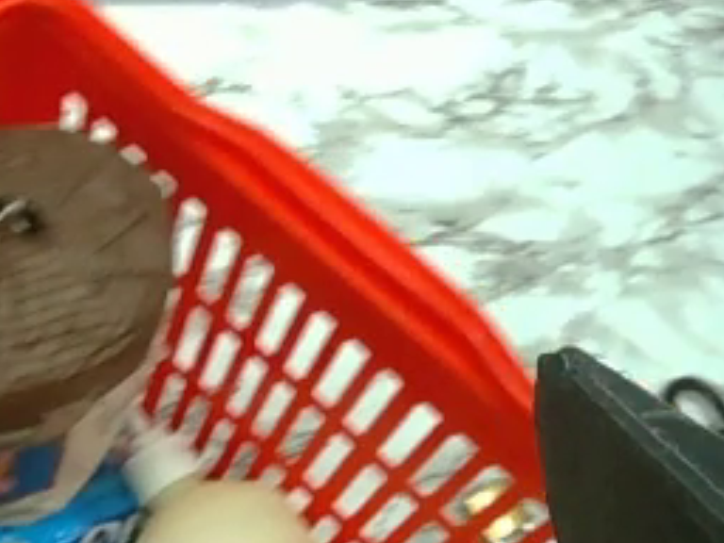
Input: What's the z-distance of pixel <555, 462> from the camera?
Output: Maybe 143mm.
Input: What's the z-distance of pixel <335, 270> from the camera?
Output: Maybe 377mm.
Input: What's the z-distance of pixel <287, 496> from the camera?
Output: Maybe 459mm.
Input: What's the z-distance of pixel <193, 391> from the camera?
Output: Maybe 470mm.
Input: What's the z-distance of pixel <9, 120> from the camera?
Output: Maybe 419mm.
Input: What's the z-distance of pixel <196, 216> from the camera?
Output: Maybe 412mm.
